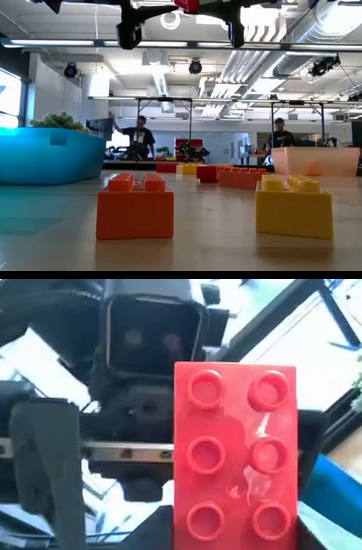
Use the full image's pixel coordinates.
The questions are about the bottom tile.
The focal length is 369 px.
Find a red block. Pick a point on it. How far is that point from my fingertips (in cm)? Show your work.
Where the fingertips would meet: pixel (228, 520), depth: about 10.9 cm
Red block: pixel (237, 479), depth: about 9.4 cm
Ahead = object depth - fingertip depth = 9.4 - 10.9 = -1.5 cm
Right of the fingertips: about 0.1 cm
Down from the fingertips: about -1.3 cm
Distance = sqrt(ahead^2 + right^2 + down^2) = sqrt((-1.5)^2 + 0.1^2 + (-1.3)^2) = 2.0 cm
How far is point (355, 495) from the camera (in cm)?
44.5
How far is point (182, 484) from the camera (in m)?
0.094
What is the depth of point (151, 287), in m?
0.164
